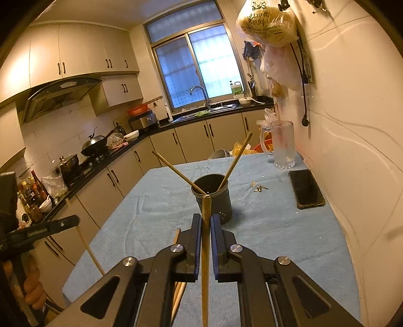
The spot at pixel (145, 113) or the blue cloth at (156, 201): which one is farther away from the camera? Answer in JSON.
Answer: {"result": "spot at pixel (145, 113)"}
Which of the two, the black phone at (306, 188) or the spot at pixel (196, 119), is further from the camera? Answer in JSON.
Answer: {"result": "spot at pixel (196, 119)"}
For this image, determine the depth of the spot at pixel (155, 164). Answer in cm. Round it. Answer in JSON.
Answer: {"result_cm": 178}
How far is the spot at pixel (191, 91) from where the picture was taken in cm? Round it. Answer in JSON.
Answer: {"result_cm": 176}
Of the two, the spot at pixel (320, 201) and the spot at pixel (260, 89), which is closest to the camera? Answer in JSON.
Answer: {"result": "spot at pixel (320, 201)"}
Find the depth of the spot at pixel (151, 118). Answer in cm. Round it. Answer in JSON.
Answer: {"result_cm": 165}
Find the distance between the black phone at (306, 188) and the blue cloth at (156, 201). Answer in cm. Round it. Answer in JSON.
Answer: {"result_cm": 47}
